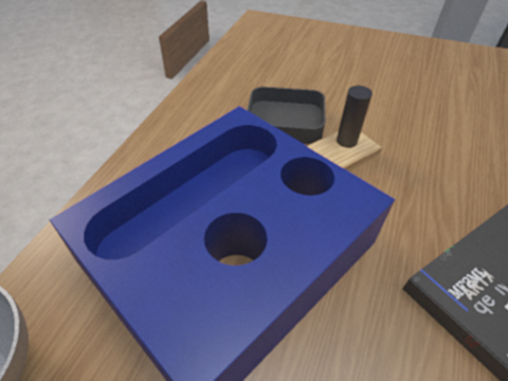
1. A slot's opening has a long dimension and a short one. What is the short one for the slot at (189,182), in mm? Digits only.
50
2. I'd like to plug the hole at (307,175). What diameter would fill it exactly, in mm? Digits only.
42
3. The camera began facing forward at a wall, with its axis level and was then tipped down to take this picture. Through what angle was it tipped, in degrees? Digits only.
48
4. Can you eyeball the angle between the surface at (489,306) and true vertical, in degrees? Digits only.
90
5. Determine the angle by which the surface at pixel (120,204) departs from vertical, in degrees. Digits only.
1
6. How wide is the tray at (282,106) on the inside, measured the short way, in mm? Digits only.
68
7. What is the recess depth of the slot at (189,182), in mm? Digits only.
29
